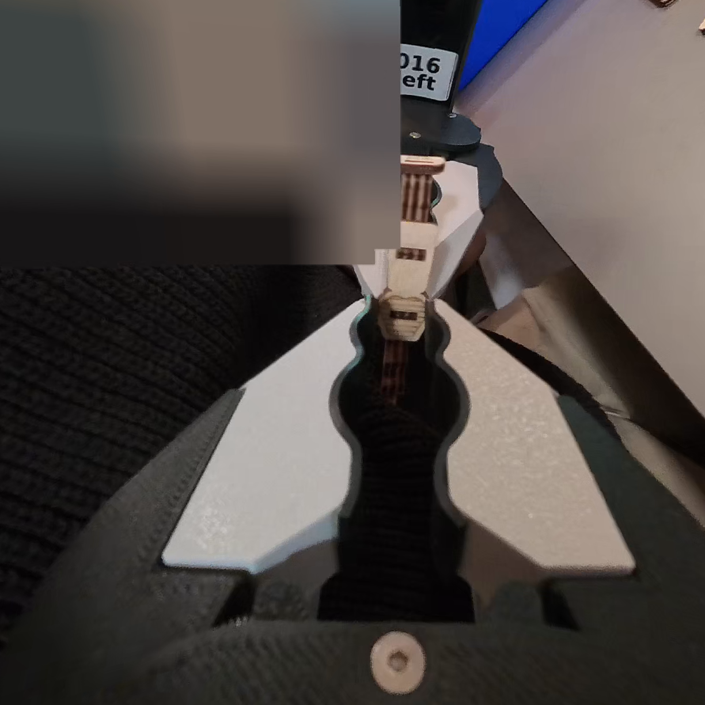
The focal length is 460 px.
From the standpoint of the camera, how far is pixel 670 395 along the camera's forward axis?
22.7cm

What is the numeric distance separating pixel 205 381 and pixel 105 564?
117mm

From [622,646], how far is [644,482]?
2.8cm

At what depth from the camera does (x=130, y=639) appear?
5.9 cm

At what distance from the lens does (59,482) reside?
0.143 meters

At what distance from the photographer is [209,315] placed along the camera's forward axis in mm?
193

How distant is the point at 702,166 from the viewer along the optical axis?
0.175 m

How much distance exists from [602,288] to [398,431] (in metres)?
0.106

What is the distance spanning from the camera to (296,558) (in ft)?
0.222

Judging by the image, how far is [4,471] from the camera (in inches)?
5.43

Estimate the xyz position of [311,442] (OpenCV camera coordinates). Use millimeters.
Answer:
(-7, 16, 84)

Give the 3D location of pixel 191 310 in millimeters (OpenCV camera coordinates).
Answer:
(-61, -16, 189)

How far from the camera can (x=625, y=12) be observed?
290mm

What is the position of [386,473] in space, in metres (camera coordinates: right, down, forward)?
(0.013, 0.044, 0.169)

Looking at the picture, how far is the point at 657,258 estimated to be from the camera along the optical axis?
6.68 inches
